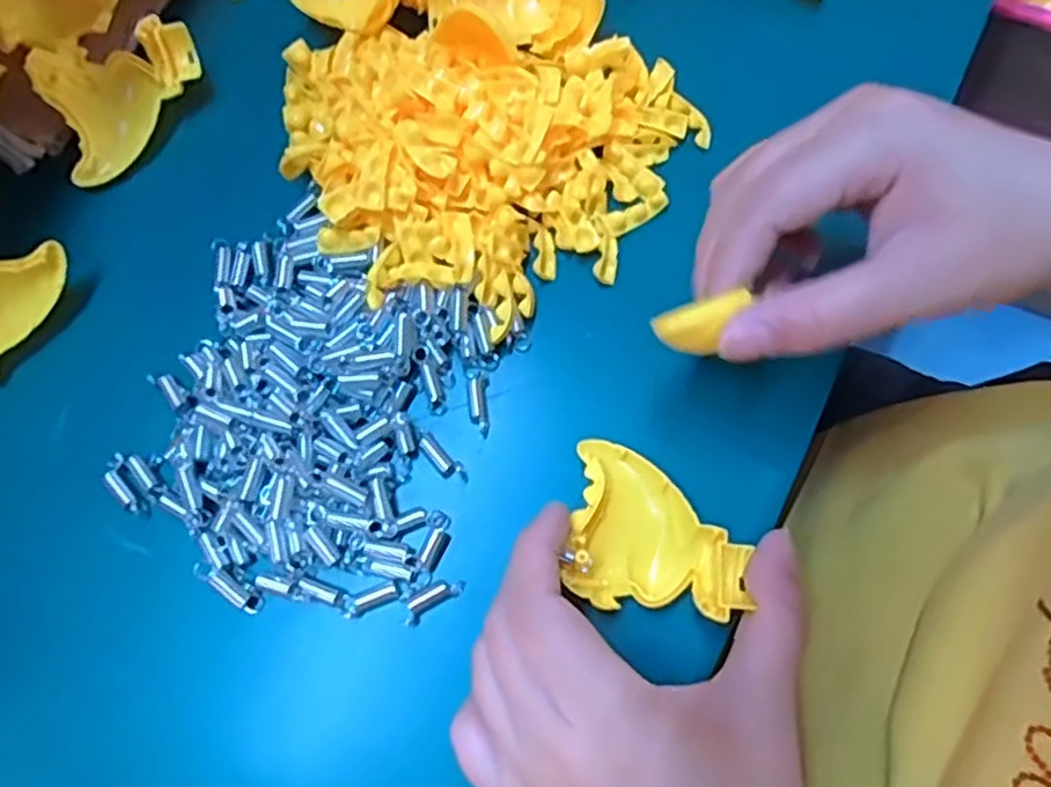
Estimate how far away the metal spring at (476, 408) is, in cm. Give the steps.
Edge pixels: (480, 372), (482, 435)
True span ≈ 2.6 cm
Span in pixels = sqrt((482 - 480)^2 + (435 - 372)^2) = 63 px
Focal length ≈ 750 px
Distance = focal length * true span / span in pixels = 750 * 2.6 / 63 = 31.0 cm
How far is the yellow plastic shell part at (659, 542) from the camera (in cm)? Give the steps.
Edge pixels: (567, 547), (754, 547)
True span ≈ 6.8 cm
Span in pixels = 754 - 567 = 187 px
Distance = focal length * true span / span in pixels = 750 * 6.8 / 187 = 27.3 cm
